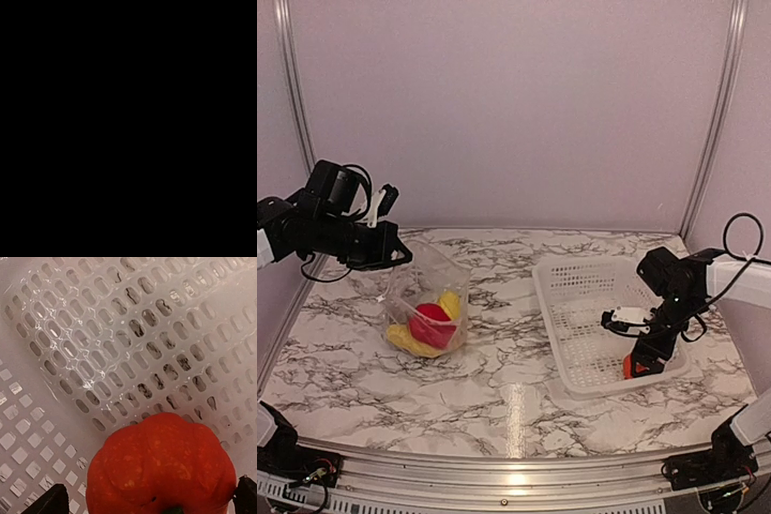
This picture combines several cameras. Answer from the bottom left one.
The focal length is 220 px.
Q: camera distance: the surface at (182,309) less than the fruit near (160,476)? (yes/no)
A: No.
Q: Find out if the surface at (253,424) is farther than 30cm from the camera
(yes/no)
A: No.
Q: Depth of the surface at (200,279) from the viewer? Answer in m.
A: Roughly 0.110m from the viewpoint.
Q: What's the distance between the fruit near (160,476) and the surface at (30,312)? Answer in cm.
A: About 12.0cm.
